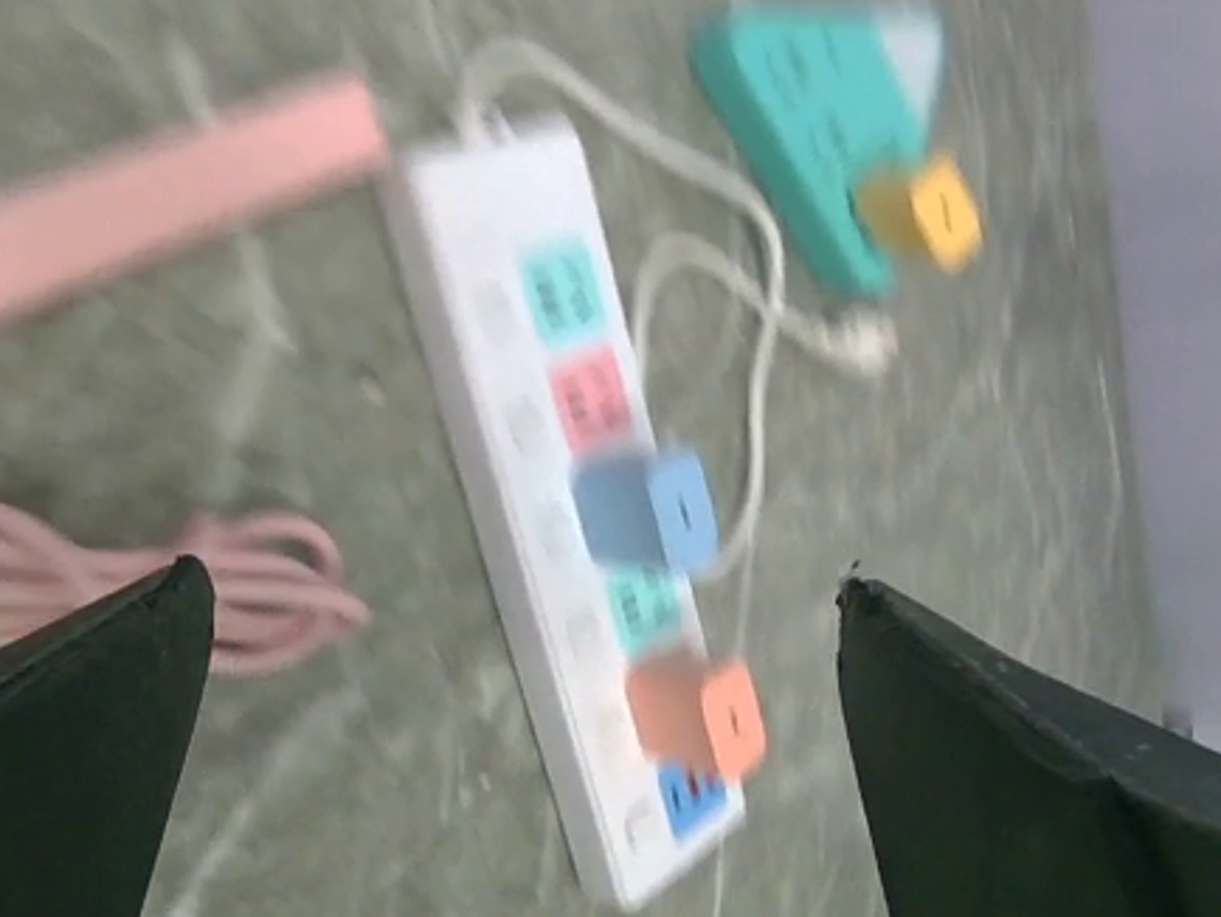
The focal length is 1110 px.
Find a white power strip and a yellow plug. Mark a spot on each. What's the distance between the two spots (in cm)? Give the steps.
White power strip: pixel (502, 254), depth ≈ 39.1 cm
Yellow plug: pixel (921, 212), depth ≈ 47.8 cm
Gap across the image ≈ 18.1 cm
Depth gap = 47.8 - 39.1 = 8.7 cm
Distance = sqrt(gap across the image^2 + depth gap^2) = sqrt(18.1^2 + 8.7^2) = 20.1 cm
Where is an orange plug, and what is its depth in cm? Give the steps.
Pixel: (696, 710)
Opposite edges: (631, 714), (758, 714)
Apparent size = 758 - 631 = 127 px
Real size ≈ 4.9 cm
Depth = focal length * real size / apparent size = 1110 * 4.9 / 127 = 42.8 cm
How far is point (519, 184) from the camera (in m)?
0.396
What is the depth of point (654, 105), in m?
0.480
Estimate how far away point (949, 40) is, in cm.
63.1
